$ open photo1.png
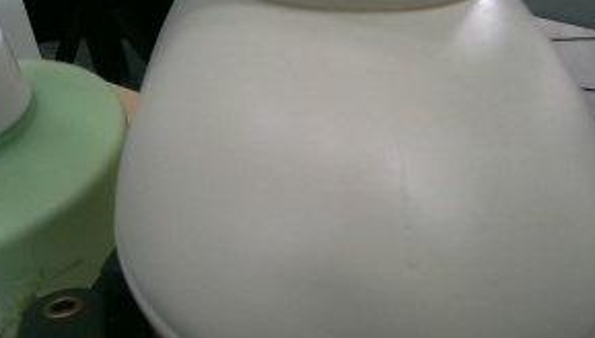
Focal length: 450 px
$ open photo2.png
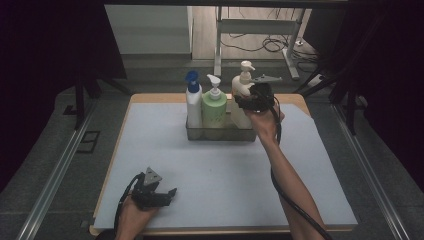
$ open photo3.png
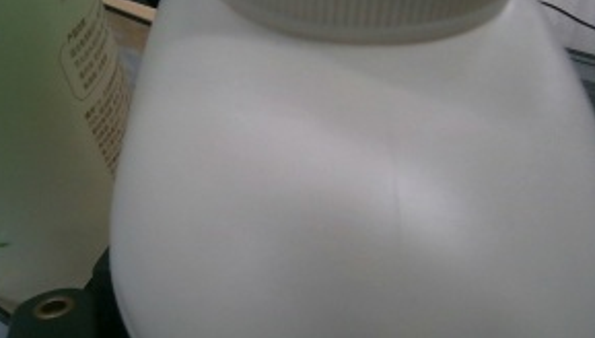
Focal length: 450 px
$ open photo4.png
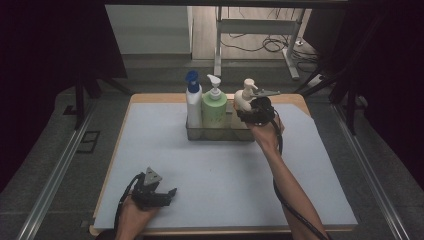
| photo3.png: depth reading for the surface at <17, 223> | 11.2 cm |
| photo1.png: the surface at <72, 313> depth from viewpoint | 7.3 cm |
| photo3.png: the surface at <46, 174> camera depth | 10.8 cm |
